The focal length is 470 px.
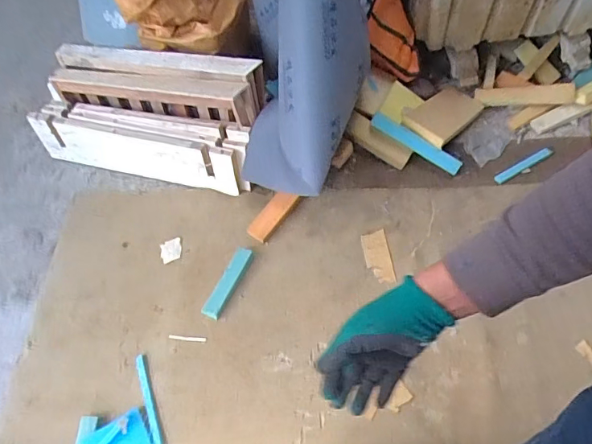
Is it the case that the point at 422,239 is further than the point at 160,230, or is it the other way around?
the point at 160,230

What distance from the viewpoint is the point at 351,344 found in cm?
49.2

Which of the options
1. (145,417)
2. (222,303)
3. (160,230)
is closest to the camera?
(145,417)

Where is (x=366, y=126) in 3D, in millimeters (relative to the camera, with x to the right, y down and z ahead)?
(243, -327, 1616)

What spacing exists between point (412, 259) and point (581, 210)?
3.451 ft

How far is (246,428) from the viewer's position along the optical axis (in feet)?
4.354

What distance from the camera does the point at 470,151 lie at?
1.638 m

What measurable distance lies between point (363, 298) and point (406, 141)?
562mm

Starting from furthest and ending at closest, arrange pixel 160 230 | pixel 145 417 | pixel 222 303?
pixel 160 230, pixel 222 303, pixel 145 417

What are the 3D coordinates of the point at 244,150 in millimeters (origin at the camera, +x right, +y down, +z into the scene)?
(-164, -231, 1553)

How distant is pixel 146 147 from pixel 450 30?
1.066 meters

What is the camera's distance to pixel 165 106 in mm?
1635

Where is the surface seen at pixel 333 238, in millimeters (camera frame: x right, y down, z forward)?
(124, 54, 1549)

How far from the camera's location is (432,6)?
4.621ft

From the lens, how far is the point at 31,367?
54.55 inches

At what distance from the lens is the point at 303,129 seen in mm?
1407

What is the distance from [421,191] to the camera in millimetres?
1602

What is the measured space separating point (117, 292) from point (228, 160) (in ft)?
1.761

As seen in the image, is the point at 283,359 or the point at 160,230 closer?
the point at 283,359

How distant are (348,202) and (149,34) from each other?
87.4 centimetres

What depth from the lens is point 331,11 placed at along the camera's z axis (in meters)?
1.236

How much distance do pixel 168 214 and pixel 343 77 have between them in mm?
735

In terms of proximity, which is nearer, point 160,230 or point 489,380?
point 489,380
